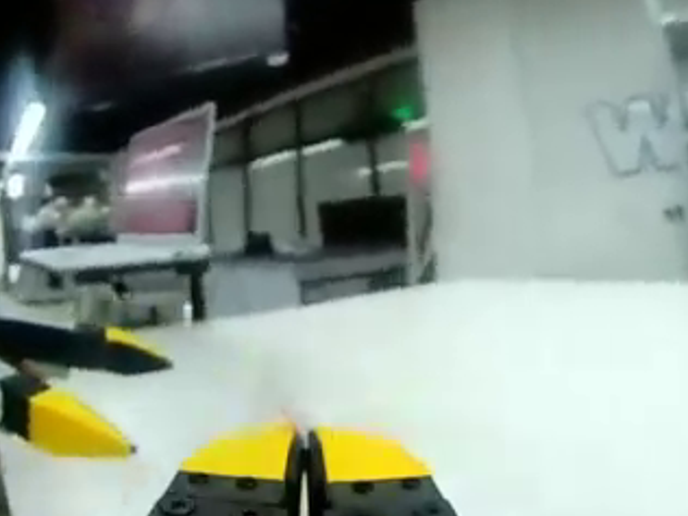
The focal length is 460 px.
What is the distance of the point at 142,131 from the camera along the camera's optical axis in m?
0.884

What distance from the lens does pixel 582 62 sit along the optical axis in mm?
2444

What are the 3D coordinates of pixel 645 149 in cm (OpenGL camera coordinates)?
(181.4, 58.6, -226.3)

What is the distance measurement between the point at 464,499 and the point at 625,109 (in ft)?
9.317

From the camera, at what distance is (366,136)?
12.313 ft

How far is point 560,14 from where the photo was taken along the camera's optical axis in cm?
247.6

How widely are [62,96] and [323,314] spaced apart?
0.720 m

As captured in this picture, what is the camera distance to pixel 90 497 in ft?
0.702

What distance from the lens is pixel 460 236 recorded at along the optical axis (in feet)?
9.539

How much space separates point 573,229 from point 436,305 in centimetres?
212.1

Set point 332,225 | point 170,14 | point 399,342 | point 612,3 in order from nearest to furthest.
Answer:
point 399,342 < point 170,14 < point 612,3 < point 332,225

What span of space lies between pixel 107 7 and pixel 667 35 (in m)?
2.304

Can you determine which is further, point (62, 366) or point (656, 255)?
point (656, 255)

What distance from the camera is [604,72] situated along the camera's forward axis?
236.7cm

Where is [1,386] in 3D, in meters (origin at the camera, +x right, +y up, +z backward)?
(-0.142, -0.059, -0.150)

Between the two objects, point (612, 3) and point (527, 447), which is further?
point (612, 3)

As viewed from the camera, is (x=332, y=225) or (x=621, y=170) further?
(x=332, y=225)

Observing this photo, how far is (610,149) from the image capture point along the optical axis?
2407 mm

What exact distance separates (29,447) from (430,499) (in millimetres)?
315

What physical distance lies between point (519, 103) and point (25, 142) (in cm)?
442.9

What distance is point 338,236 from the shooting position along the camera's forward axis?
3460mm

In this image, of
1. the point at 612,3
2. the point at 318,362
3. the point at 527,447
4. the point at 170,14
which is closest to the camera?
the point at 527,447

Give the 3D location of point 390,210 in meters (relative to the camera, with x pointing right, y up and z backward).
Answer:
(0.329, 0.329, -3.191)
